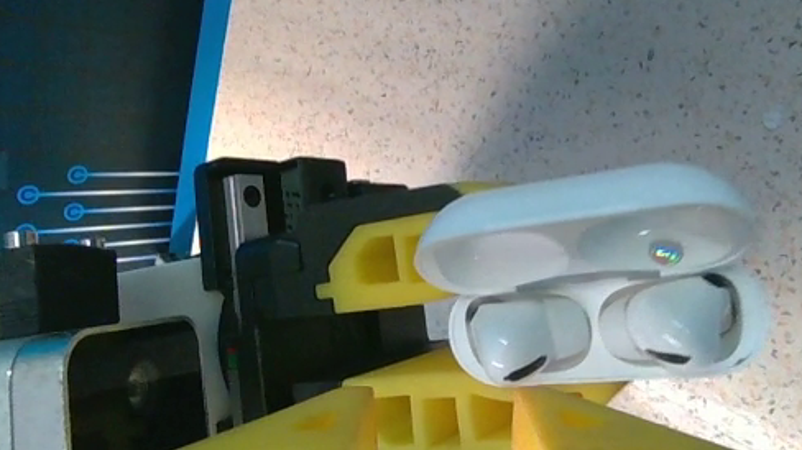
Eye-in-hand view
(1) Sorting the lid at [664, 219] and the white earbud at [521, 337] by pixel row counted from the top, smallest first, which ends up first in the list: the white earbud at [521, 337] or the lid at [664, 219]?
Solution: the lid
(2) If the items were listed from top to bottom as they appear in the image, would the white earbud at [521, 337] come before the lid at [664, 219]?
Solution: no
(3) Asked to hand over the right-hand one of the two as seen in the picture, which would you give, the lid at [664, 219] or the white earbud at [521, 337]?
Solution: the lid
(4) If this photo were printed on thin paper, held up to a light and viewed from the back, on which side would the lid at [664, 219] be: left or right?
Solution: left
